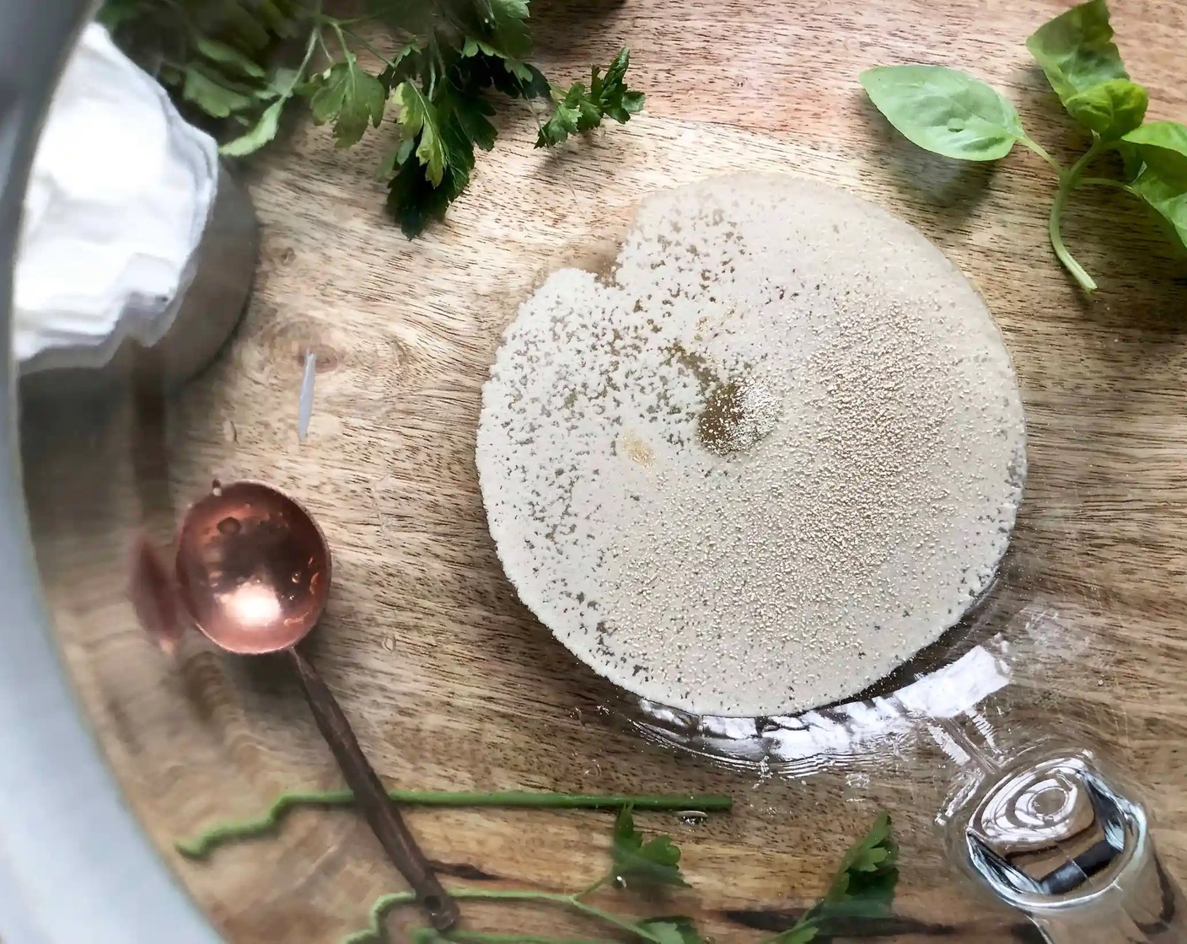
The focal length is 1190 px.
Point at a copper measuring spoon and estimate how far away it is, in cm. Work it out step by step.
Position in the image: (276, 610)
Endpoints: (212, 493), (443, 927)
Span in pixels = √((443 − 212)² + (927 − 493)²) = 492 px
Actual span ≈ 12.3 cm
Distance = focal length × actual span ÷ span in pixels = 1190 × 12.3 ÷ 492 = 29.8 cm
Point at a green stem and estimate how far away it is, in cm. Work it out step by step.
Position in the image: (448, 799)
Endpoints: (178, 842), (729, 799)
Span in pixels = √((729 − 178)² + (842 − 799)²) = 553 px
Actual span ≈ 13.9 cm
Distance = focal length × actual span ÷ span in pixels = 1190 × 13.9 ÷ 553 = 29.9 cm
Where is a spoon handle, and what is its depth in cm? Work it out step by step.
Position in the image: (374, 797)
Endpoints: (291, 650), (448, 927)
Span in pixels = √((448 − 291)² + (927 − 650)²) = 318 px
Actual span ≈ 8.0 cm
Distance = focal length × actual span ÷ span in pixels = 1190 × 8.0 ÷ 318 = 29.9 cm
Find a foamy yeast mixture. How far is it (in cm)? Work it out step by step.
Position in the image: (753, 447)
Endpoints: (520, 590), (985, 310)
Span in pixels = √((985 − 520)² + (590 − 310)²) = 543 px
Actual span ≈ 14.0 cm
Distance = focal length × actual span ÷ span in pixels = 1190 × 14.0 ÷ 543 = 30.7 cm
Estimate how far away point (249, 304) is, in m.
0.31
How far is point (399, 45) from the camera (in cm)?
30.5
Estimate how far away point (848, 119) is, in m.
0.32
